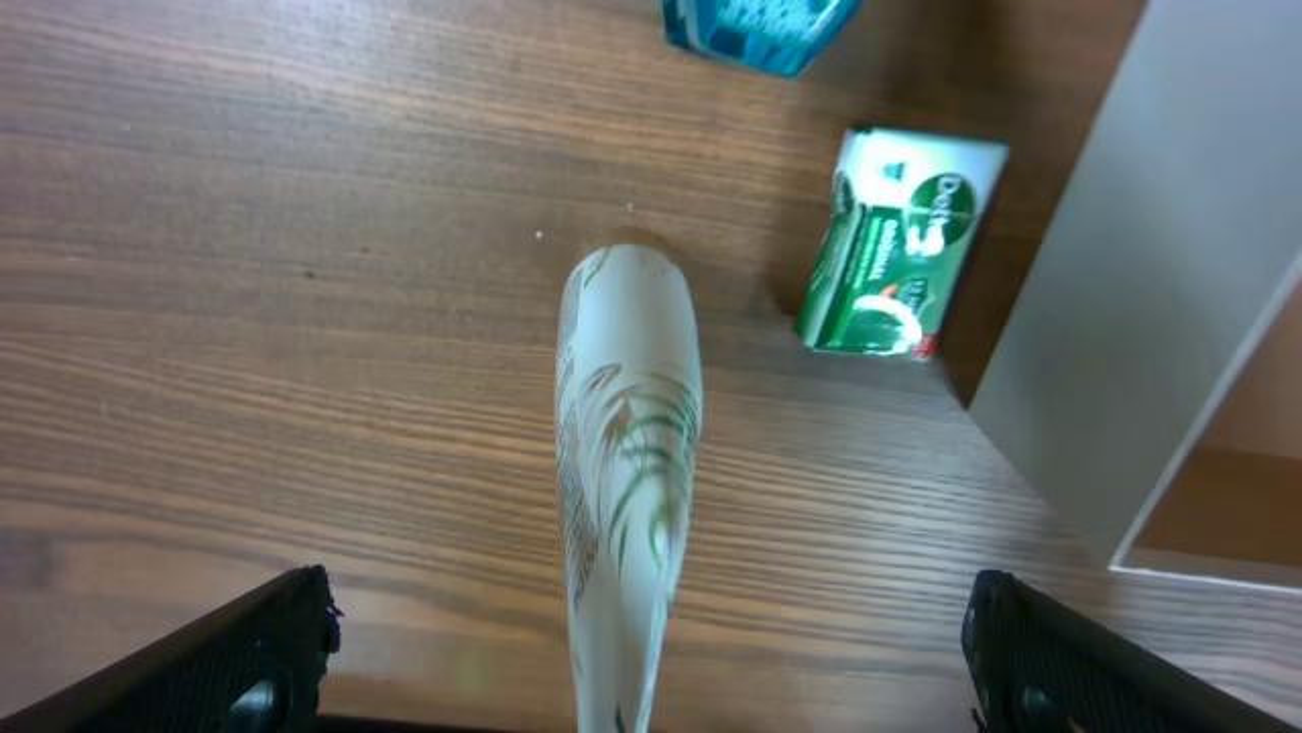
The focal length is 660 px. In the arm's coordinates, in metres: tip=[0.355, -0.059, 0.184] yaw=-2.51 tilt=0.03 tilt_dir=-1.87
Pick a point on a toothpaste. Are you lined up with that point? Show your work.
Toothpaste: at (625, 345)
Spot straight below the gripper: (644, 517)
Gap right in the image ≈ -0.004 m
Gap up in the image ≈ 0.012 m
Image right, in the arm's axes = (cos(yaw), sin(yaw)) = (cos(-2.51), sin(-2.51)) = (-0.807, -0.590)
Image up, in the arm's axes = (-sin(yaw), cos(yaw)) = (0.590, -0.807)
Move = gap right * image right + gap up * image up = -0.004 * (-0.807, -0.590) + 0.012 * (0.590, -0.807) = (0.010, -0.007) m
Target = tip + move = (0.355, -0.059) + (0.010, -0.007) = (0.365, -0.066) m
Length of the move = sqrt(0.010^2 + (-0.007)^2) = 0.012 m
Lined up (within 0.02 m)? 0.012 < 0.02, so yes
